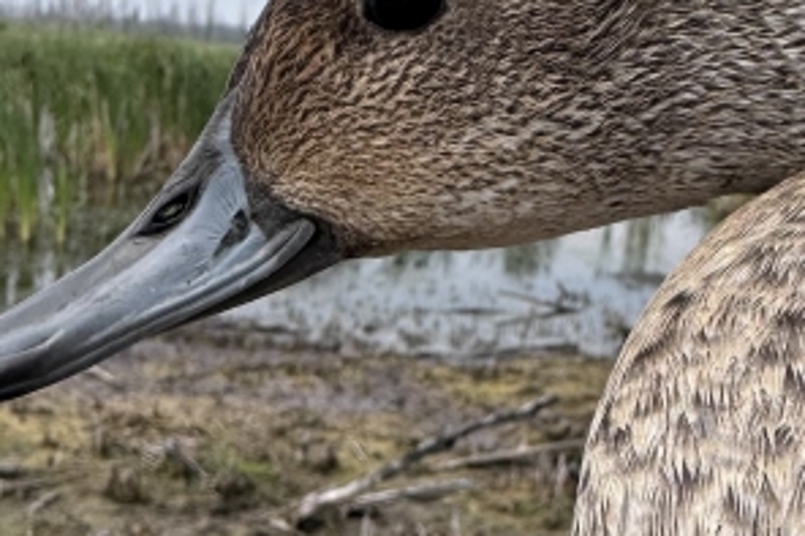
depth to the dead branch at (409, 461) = 8.9ft
